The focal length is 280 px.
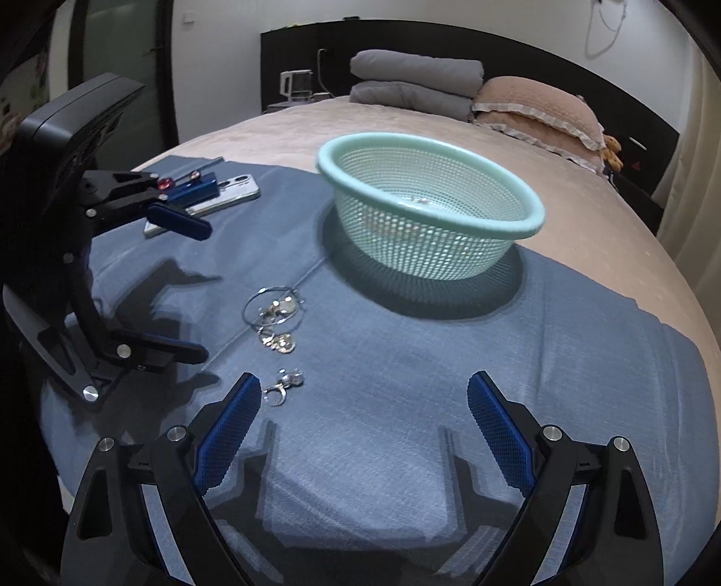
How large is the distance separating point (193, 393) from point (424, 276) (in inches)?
7.38

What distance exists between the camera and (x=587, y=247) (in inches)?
12.10

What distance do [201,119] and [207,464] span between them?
2.110 m

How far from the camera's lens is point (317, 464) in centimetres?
12.4

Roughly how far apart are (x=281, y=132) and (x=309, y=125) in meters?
0.102

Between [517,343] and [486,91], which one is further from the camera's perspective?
[486,91]

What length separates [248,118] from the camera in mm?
1795

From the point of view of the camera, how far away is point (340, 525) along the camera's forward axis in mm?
101

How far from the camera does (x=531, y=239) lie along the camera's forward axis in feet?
0.966

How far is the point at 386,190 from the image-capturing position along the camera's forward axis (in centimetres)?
32.0

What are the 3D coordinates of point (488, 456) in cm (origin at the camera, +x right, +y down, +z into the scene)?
(7.3, 9.2, 12.8)

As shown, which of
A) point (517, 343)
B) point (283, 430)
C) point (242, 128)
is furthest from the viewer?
point (242, 128)

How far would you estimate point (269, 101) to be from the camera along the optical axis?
1774mm

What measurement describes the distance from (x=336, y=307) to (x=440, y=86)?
1303mm

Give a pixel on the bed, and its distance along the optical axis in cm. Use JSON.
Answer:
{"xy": [279, 128], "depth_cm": 65.3}

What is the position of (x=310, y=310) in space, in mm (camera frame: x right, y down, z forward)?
(-36, 13, 200)

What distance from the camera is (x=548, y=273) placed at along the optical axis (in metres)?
0.249

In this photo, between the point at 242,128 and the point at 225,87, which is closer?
the point at 242,128
